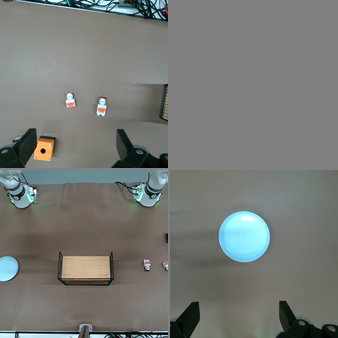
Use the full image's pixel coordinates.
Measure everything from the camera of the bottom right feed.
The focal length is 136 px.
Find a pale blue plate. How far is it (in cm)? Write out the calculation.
Position in the image: (244, 236)
Edge pixels: (218, 236), (270, 236)
Apparent size = 270 − 218 = 52 px
Physical size ≈ 18.7 cm
Depth = focal length × physical size ÷ apparent size = 136 × 18.7 ÷ 52 = 48.9 cm
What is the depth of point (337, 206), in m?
0.474
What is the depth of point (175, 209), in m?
0.483
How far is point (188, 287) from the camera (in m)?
0.569
